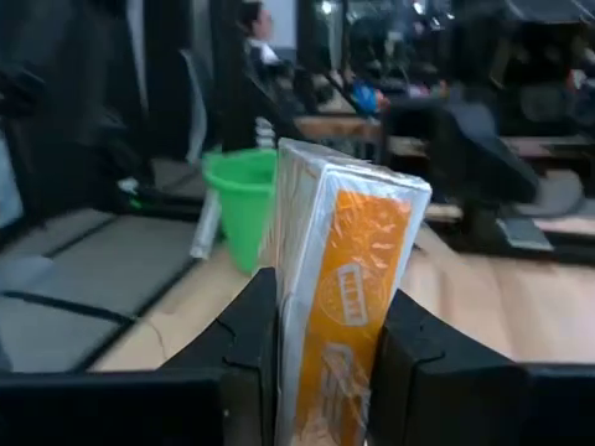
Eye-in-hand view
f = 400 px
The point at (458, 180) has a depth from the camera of 24.0 cm.
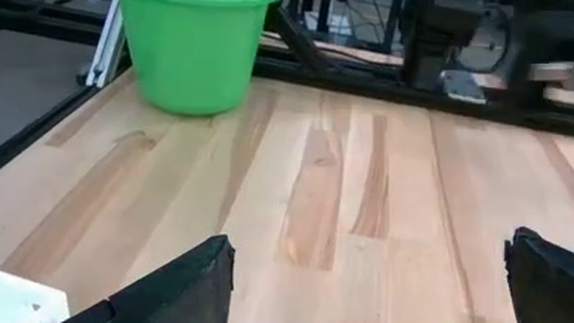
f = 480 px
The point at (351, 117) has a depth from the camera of 56.5 cm.
